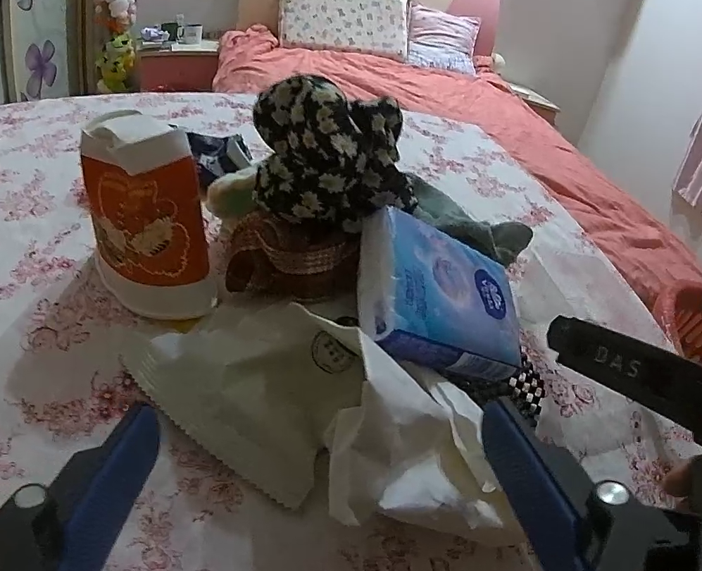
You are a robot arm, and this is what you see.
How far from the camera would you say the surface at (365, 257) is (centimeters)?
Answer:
16 centimeters.
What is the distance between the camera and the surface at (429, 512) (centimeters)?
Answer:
10 centimeters.
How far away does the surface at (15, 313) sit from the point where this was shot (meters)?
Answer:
0.17 meters.
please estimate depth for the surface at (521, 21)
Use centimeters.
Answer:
225 centimeters.
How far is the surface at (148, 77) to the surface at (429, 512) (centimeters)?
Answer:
221 centimeters.
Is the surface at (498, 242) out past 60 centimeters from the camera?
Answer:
No.
